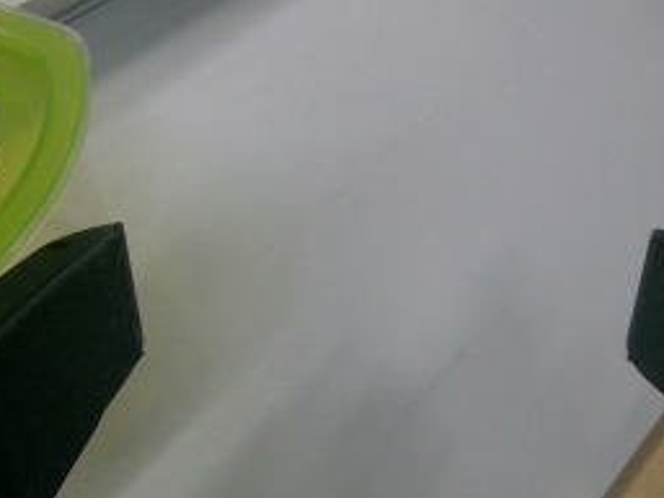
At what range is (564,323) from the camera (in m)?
0.148

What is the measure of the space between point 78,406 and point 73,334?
10 millimetres

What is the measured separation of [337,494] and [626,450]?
0.069 m

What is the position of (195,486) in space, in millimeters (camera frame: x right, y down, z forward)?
(-32, 56, 131)

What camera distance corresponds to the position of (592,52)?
8.08 inches

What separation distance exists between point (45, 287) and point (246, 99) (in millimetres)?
142

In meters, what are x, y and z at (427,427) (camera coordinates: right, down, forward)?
(0.023, 0.044, 0.135)

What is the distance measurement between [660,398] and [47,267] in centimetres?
13.8

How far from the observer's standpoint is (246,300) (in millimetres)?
158

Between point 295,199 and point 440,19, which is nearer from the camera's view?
point 295,199

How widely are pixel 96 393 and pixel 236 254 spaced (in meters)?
0.086

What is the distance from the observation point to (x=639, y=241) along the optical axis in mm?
160

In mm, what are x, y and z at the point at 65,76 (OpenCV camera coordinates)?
(-55, -36, 119)

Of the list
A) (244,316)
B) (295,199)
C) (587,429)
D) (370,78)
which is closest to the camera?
(587,429)

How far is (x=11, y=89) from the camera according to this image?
12.4 cm

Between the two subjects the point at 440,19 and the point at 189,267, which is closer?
the point at 189,267

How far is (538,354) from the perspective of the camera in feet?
0.470

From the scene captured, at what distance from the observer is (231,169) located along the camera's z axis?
185 mm

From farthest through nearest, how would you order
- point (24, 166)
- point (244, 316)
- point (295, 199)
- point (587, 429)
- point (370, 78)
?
1. point (370, 78)
2. point (295, 199)
3. point (244, 316)
4. point (587, 429)
5. point (24, 166)

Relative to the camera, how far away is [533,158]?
0.590ft

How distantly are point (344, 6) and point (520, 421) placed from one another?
0.174 m

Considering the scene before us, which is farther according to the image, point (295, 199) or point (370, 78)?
point (370, 78)

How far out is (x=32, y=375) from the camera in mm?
69
